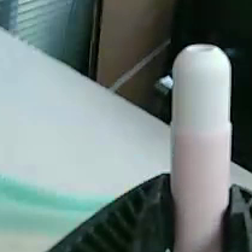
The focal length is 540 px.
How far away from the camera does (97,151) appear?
0.613 metres

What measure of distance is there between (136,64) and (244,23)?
103.9 cm

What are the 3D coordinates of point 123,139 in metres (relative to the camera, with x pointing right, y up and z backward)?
(-0.003, -0.015, -0.634)

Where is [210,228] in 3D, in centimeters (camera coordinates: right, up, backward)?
(2.0, -2.5, -13.1)

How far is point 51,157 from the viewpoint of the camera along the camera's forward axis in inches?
23.42

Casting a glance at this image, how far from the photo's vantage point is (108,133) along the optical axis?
63.9cm

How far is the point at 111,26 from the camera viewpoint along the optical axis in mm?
1447

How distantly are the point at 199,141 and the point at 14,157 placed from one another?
0.480 metres

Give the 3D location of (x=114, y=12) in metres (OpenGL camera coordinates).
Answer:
(-0.031, 0.294, -1.425)

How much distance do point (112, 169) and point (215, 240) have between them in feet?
1.524

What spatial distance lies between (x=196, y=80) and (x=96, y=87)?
0.584m

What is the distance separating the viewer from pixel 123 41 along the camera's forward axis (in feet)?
5.075

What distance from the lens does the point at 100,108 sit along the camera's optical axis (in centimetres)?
67.3

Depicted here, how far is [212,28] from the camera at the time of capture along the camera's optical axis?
2.362ft

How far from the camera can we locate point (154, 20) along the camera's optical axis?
1662 mm

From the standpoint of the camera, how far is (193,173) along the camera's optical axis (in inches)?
5.00
